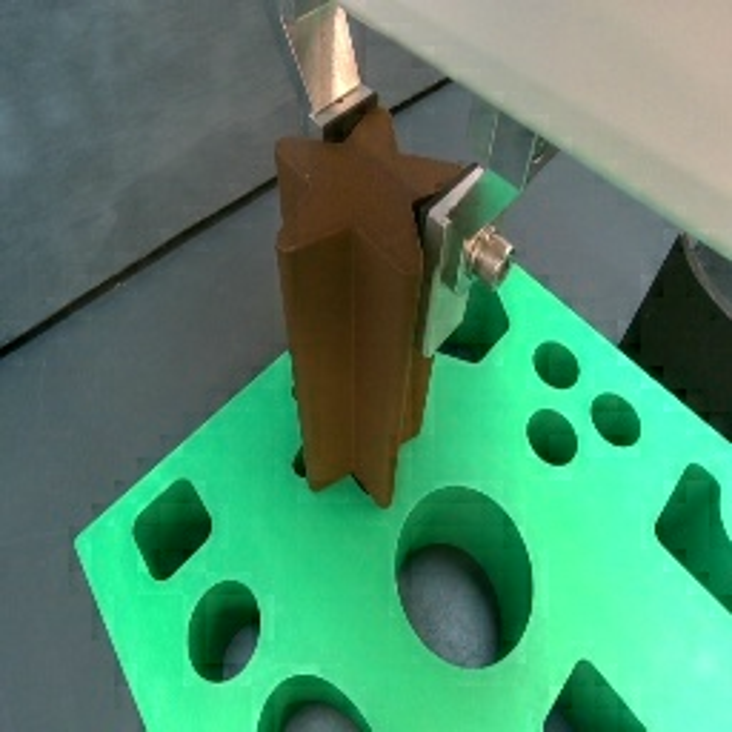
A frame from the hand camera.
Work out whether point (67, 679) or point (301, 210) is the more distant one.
point (67, 679)
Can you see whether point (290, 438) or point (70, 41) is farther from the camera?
point (70, 41)
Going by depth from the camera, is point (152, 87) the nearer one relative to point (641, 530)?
no
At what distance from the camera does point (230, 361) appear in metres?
0.28 m
